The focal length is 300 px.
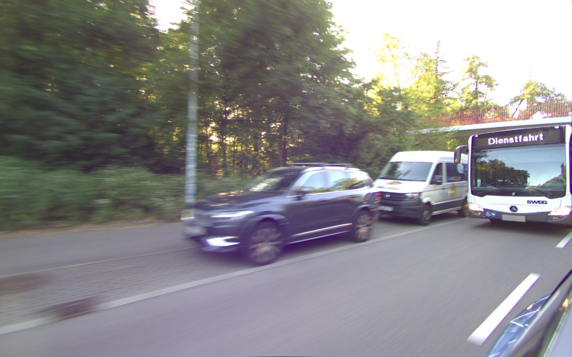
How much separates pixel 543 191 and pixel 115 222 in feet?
37.9

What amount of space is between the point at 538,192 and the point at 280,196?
7648mm

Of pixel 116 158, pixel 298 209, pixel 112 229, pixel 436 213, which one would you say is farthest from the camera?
pixel 436 213

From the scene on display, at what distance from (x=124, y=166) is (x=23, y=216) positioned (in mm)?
2920

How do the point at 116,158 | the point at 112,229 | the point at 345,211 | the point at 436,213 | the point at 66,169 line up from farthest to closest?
the point at 436,213
the point at 116,158
the point at 66,169
the point at 112,229
the point at 345,211

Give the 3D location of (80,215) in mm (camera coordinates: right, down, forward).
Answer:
(-5221, 997, 7647)

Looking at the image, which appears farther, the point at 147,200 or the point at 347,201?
the point at 147,200

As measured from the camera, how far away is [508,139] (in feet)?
29.3

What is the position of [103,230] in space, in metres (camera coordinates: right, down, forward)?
(-4.19, 1.26, 6.94)

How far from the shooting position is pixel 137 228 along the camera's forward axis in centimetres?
737

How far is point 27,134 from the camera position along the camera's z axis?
789 centimetres

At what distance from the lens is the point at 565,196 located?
7.82m

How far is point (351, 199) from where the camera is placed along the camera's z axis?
265 inches

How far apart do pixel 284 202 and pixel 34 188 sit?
5.87 m

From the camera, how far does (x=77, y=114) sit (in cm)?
843

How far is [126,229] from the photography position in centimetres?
724

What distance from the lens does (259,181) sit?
274 inches

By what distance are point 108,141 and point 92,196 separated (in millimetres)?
1649

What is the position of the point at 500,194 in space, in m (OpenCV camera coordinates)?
(6.52, 0.55, 8.85)

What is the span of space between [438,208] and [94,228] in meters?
10.4

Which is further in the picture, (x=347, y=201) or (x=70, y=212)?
(x=70, y=212)

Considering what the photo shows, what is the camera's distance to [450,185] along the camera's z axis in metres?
10.8

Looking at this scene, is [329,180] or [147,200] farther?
[147,200]
